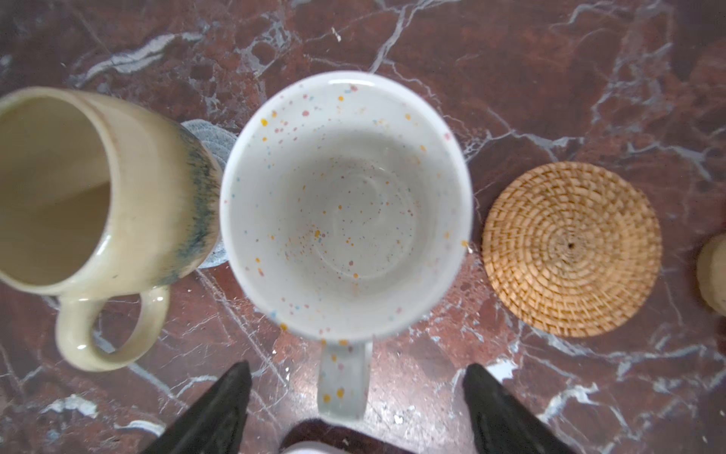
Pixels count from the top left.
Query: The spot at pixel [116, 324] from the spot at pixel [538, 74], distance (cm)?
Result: 37.4 cm
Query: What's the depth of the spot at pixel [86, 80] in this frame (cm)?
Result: 22.5 cm
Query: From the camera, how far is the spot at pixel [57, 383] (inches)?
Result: 8.7 in
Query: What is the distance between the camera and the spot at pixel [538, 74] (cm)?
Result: 17.8 cm
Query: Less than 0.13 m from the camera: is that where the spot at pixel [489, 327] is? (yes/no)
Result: No
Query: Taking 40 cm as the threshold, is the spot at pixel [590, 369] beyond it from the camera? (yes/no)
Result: No
